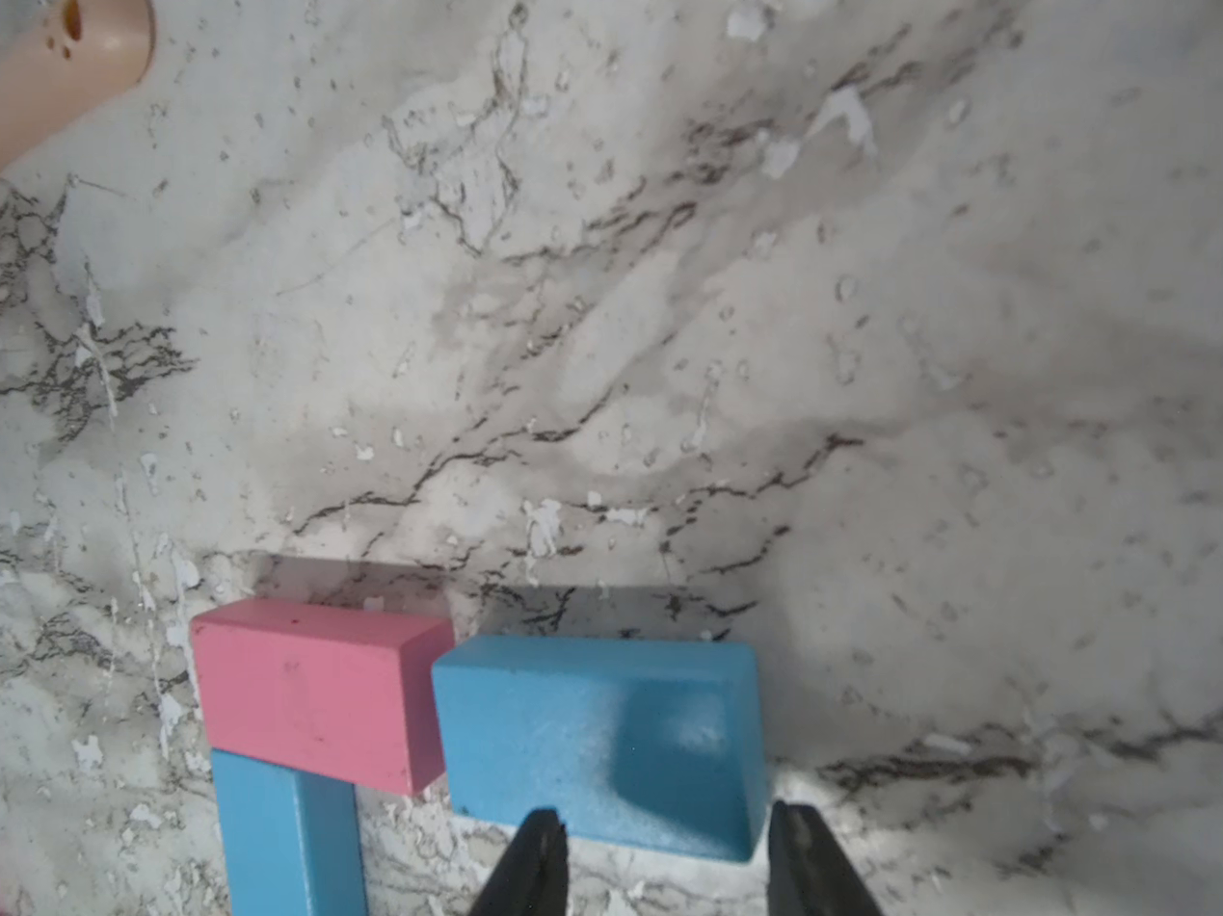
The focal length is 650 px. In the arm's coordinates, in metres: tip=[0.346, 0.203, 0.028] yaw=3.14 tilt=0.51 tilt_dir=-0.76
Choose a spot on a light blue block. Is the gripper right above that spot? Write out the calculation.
Light blue block: at (595, 740)
Going straight down, the gripper lands at: (671, 826)
Gap right in the picture: about -0.013 m
Gap up in the picture: about 0.010 m
Picture right, in the arm's axes = (cos(yaw), sin(yaw)) = (cos(3.14), sin(3.14)) = (-1.000, 0.002)
Picture up, in the arm's axes = (-sin(yaw), cos(yaw)) = (-0.002, -1.000)
Move = gap right * picture right + gap up * picture up = -0.013 * (-1.000, 0.002) + 0.010 * (-0.002, -1.000) = (0.013, -0.010) m
Target = tip + move = (0.346, 0.203) + (0.013, -0.010) = (0.359, 0.193) m
Length of the move = sqrt(0.013^2 + (-0.010)^2) = 0.016 m
Lined up (within 0.02 m)? 0.016 < 0.02, so yes
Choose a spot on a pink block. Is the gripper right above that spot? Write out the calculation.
Pink block: at (320, 693)
Going straight down, the gripper lands at: (671, 826)
Gap right in the picture: about -0.075 m
Gap up in the picture: about 0.007 m
Picture right, in the arm's axes = (cos(yaw), sin(yaw)) = (cos(3.14), sin(3.14)) = (-1.000, 0.002)
Picture up, in the arm's axes = (-sin(yaw), cos(yaw)) = (-0.002, -1.000)
Move = gap right * picture right + gap up * picture up = -0.075 * (-1.000, 0.002) + 0.007 * (-0.002, -1.000) = (0.075, -0.007) m
Target = tip + move = (0.346, 0.203) + (0.075, -0.007) = (0.421, 0.196) m
Length of the move = sqrt(0.075^2 + (-0.007)^2) = 0.075 m
Lined up (within 0.02 m)? 0.075 >= 0.02, so no
